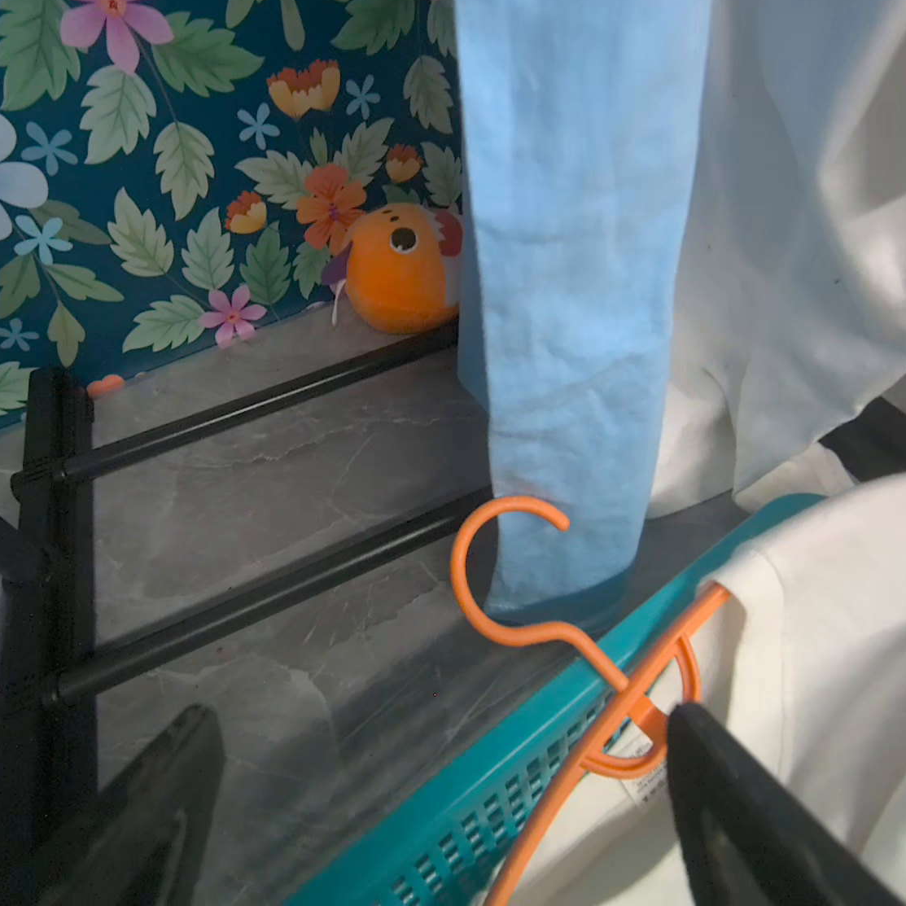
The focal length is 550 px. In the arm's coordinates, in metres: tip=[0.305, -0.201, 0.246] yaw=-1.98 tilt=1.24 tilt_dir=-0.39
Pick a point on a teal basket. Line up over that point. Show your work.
Teal basket: pixel (426, 860)
Where the gripper would land: (470, 860)
Offset right in the image ≈ -0.014 m
Offset up in the image ≈ -0.002 m
Image right, in the arm's axes = (cos(yaw), sin(yaw)) = (cos(-1.98), sin(-1.98)) = (-0.398, -0.917)
Image up, in the arm's axes = (-sin(yaw), cos(yaw)) = (0.917, -0.398)
Move = offset right * image right + offset up * image up = -0.014 * (-0.398, -0.917) + (-0.002) * (0.917, -0.398) = (0.004, 0.014) m
Target = tip + move = (0.305, -0.201) + (0.004, 0.014) = (0.309, -0.187) m
Length of the move = sqrt(0.004^2 + 0.014^2) = 0.015 m
Lined up already (within 0.02 m)? 0.015 < 0.02, so yes
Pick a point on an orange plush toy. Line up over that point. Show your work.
Orange plush toy: pixel (394, 269)
Where the gripper would land: (470, 860)
Offset right in the image ≈ -0.053 m
Offset up in the image ≈ 0.359 m
Image right, in the arm's axes = (cos(yaw), sin(yaw)) = (cos(-1.98), sin(-1.98)) = (-0.398, -0.917)
Image up, in the arm's axes = (-sin(yaw), cos(yaw)) = (0.917, -0.398)
Move = offset right * image right + offset up * image up = -0.053 * (-0.398, -0.917) + 0.359 * (0.917, -0.398) = (0.350, -0.094) m
Target = tip + move = (0.305, -0.201) + (0.350, -0.094) = (0.655, -0.295) m
Length of the move = sqrt(0.350^2 + (-0.094)^2) = 0.362 m
Lined up already (within 0.02 m)? 0.362 >= 0.02, so no
